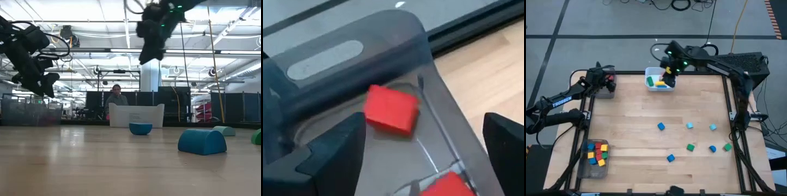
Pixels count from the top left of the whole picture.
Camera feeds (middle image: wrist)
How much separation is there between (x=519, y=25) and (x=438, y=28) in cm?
8.2

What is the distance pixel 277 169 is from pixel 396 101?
5.52 inches

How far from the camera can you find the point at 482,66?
22.8 cm

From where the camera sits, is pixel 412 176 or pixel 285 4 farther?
pixel 285 4

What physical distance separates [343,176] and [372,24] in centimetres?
11.6

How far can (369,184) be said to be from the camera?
0.666 ft

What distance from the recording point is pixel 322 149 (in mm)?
74

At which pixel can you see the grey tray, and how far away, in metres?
[344, 57], 0.192 metres

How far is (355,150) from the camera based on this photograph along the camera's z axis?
0.309 feet

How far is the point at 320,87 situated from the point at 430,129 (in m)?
0.097

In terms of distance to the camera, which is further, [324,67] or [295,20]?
[295,20]

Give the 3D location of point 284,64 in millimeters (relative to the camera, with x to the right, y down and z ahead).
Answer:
(-73, -22, 172)

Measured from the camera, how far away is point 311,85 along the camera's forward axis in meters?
0.206

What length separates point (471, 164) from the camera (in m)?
0.192

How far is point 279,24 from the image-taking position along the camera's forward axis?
59.12 inches

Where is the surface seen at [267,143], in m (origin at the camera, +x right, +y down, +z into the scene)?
(-0.101, 0.036, 0.209)

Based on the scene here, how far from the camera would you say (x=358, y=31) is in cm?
17.3

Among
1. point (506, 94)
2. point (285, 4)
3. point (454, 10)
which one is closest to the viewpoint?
point (506, 94)
